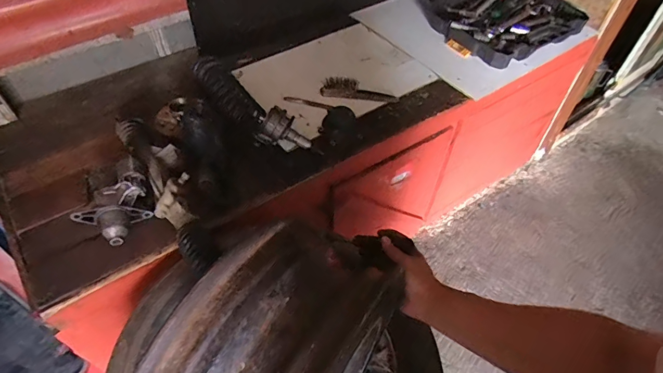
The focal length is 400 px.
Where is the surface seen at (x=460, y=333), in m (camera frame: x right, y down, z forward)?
(0.163, 0.186, 0.511)

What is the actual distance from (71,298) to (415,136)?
2.821 ft

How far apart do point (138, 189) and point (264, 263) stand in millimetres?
513

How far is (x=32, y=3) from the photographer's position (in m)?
0.885

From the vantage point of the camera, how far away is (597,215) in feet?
5.645

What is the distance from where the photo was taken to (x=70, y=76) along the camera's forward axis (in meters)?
1.146

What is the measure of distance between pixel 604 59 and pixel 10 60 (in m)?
2.154

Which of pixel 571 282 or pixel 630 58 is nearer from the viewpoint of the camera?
pixel 571 282

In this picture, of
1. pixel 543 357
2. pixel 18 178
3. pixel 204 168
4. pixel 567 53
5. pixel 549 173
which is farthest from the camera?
pixel 549 173

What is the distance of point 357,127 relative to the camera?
1.017 metres

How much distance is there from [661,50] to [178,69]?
7.758 ft

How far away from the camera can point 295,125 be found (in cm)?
102.0

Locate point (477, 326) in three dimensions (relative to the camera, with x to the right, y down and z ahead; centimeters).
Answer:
(17.9, 17.2, 49.5)

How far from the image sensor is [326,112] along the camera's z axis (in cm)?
101.9

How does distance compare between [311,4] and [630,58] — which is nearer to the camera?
[311,4]

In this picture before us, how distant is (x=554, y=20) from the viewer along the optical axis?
1261 millimetres

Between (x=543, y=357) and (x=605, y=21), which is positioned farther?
(x=605, y=21)

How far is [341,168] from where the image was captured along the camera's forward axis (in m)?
1.023

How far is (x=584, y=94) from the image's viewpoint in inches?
74.95

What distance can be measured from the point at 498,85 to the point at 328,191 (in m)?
0.687

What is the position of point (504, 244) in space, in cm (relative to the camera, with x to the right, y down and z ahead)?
(67.9, 22.8, 159.0)

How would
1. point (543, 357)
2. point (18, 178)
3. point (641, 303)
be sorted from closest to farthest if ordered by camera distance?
point (543, 357), point (18, 178), point (641, 303)

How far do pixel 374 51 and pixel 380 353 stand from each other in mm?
897
